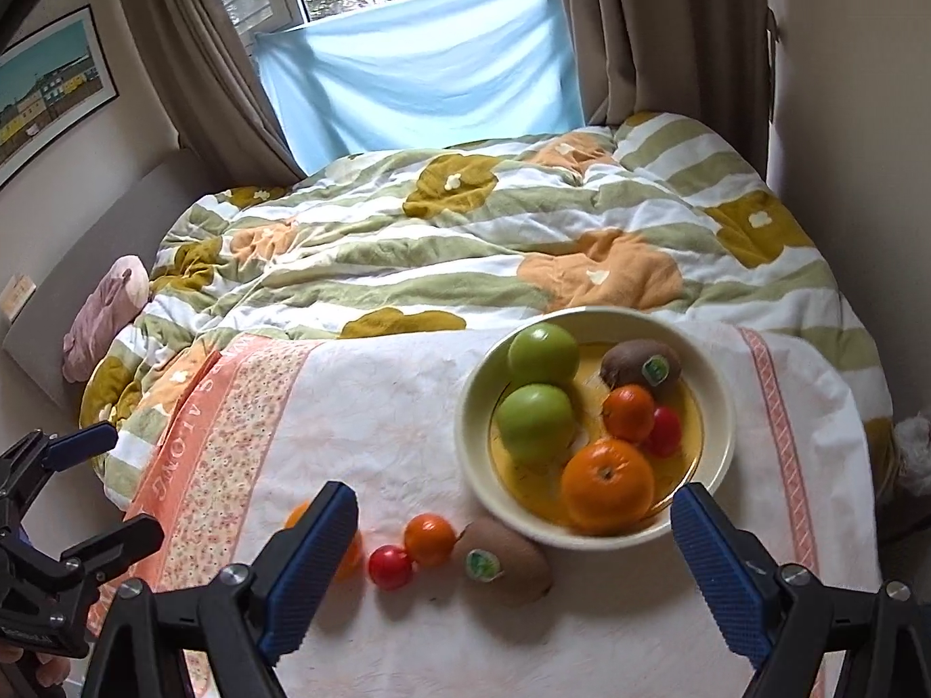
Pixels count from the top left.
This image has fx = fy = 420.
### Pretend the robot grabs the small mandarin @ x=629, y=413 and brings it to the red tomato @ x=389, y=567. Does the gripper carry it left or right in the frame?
left

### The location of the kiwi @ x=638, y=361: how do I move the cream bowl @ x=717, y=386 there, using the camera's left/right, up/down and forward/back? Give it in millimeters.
left by 61, then up by 17, then forward by 6

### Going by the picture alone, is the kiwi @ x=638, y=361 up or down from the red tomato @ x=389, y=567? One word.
up

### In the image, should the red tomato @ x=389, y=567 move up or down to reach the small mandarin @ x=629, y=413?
up

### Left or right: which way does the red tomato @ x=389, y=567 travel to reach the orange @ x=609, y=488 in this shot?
right

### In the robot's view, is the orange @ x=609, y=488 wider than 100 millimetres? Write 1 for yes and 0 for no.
0

